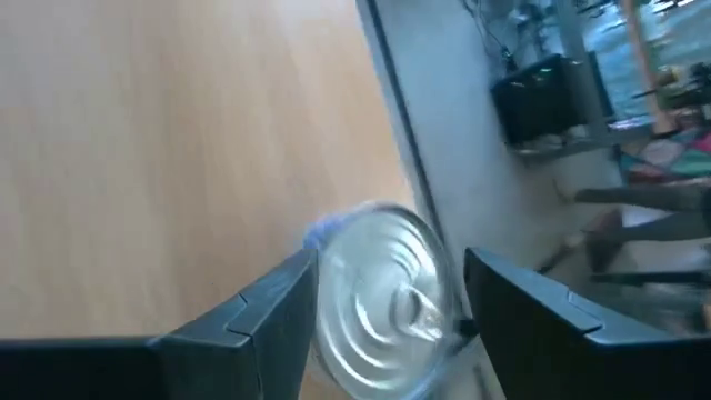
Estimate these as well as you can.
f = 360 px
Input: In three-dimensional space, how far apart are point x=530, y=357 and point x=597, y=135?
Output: The direct distance between point x=530, y=357 and point x=597, y=135 works out to 303.2 cm.
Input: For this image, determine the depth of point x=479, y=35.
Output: The estimated depth of point x=479, y=35 from the camera is 268.2 cm.
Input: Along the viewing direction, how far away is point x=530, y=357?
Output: The distance from the camera to point x=530, y=357 is 7.3 cm.
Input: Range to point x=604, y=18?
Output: Point x=604, y=18 has a depth from the camera of 281.4 cm.
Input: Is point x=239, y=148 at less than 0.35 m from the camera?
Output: Yes.
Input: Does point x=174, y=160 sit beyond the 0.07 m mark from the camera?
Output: Yes.
